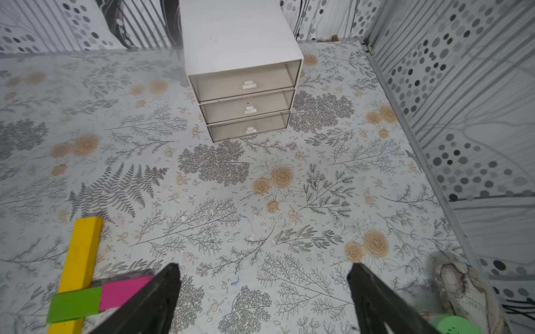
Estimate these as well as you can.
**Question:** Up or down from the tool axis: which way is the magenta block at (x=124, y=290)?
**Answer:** down

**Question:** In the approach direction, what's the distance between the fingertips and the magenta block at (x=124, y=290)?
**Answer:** 9.2 centimeters

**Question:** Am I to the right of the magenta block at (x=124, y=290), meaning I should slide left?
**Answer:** yes

